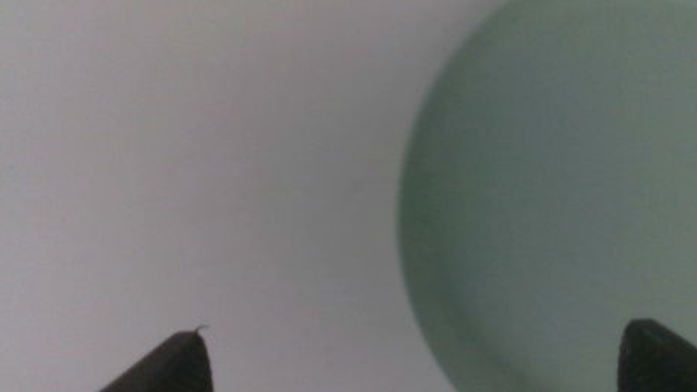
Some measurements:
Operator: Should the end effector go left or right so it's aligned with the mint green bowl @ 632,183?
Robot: right
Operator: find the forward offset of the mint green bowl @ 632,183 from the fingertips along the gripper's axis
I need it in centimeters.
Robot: 12.9 cm
